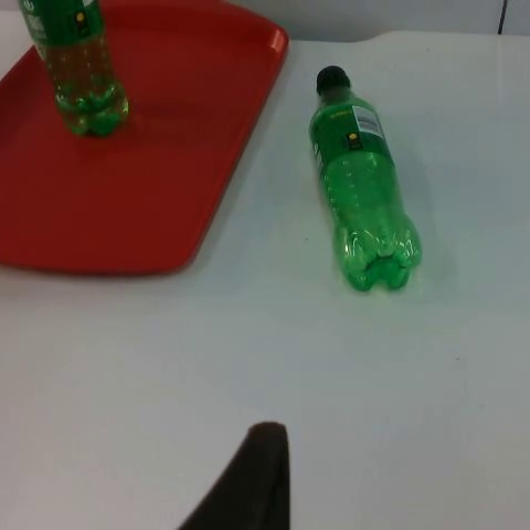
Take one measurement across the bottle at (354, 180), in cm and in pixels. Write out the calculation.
Physical span ≈ 5.7 cm
Opposite edges: (324, 190), (395, 167)
Apparent span = √((395 − 324)² + (190 − 167)²) = 75 px
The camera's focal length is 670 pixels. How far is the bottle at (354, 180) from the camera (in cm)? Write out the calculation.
Depth = focal length × physical span ÷ apparent span = 670 × 5.7 ÷ 75 = 50.9 cm
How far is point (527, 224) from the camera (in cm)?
53.4
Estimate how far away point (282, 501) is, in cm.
9.3
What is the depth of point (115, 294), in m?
0.500
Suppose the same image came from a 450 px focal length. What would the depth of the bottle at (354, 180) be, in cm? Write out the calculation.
Depth = focal length × physical span ÷ apparent span = 450 × 5.7 ÷ 75 = 34.2 cm
